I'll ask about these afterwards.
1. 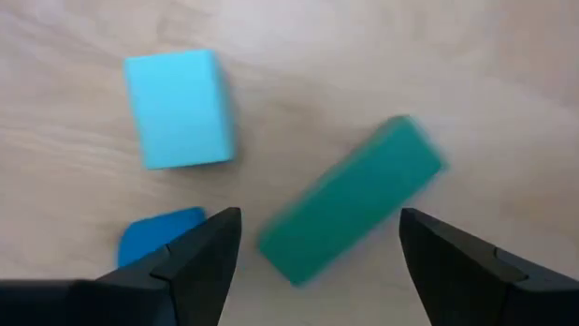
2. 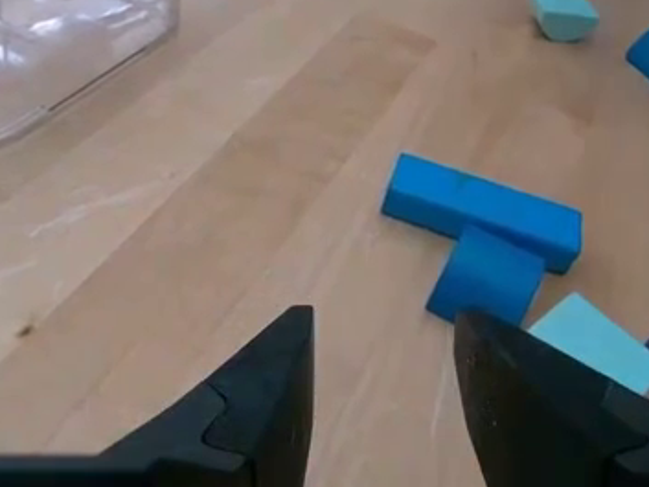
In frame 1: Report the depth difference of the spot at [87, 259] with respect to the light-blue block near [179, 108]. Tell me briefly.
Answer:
2.7 cm, approximately.
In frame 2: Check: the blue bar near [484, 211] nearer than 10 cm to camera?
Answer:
Nope.
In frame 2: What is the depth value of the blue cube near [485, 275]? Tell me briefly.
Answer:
19.8 cm, roughly.
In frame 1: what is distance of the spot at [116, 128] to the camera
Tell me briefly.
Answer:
About 12.1 cm.
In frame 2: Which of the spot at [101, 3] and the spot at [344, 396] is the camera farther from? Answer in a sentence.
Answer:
The spot at [101, 3] is further.
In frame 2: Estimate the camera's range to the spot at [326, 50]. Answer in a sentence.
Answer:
I'd say 30.8 cm.
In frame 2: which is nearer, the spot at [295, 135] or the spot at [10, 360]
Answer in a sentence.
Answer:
The spot at [10, 360] sits closer.
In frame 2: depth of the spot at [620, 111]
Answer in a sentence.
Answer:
That's 31.3 cm.
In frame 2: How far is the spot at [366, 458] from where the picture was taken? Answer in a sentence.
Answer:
The spot at [366, 458] sits about 17.0 cm away.
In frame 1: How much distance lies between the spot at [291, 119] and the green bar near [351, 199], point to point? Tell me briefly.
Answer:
3.8 cm or so.
